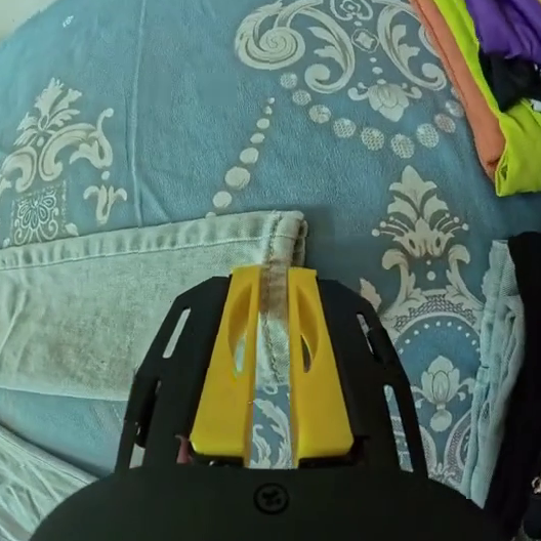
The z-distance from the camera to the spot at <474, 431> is 171 millimeters.
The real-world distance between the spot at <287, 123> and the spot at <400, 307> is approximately 167 millimeters.
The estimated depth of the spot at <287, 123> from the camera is 217 millimeters.
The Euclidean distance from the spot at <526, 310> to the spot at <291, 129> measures 207 millimeters.
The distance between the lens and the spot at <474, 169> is 187 millimeters.
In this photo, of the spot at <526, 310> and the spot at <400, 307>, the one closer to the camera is the spot at <526, 310>.
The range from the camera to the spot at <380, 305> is 193 millimeters.
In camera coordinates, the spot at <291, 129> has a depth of 216 millimeters.
